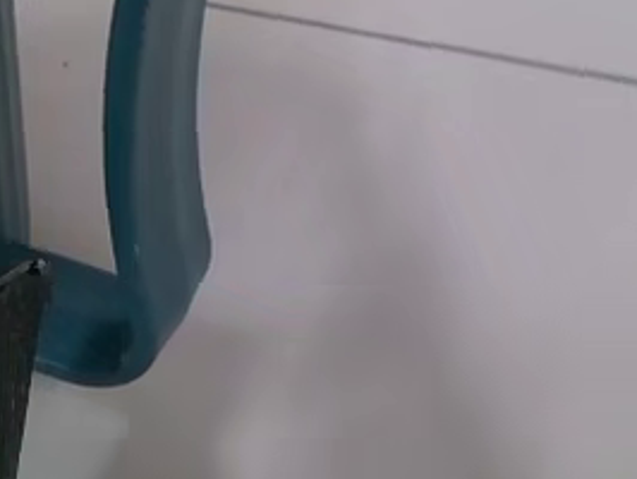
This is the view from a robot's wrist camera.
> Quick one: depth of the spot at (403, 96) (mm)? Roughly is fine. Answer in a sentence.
The estimated depth of the spot at (403, 96) from the camera is 196 mm.
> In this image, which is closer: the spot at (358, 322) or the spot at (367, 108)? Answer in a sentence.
Weighing the spot at (358, 322) against the spot at (367, 108) for camera distance, the nearer is the spot at (358, 322).
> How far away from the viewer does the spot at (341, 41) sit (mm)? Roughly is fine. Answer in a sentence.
The distance from the camera to the spot at (341, 41) is 207 mm.
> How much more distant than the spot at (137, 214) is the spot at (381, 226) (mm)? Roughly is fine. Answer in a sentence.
With the spot at (137, 214) set to zero depth, the spot at (381, 226) sits at 64 mm.
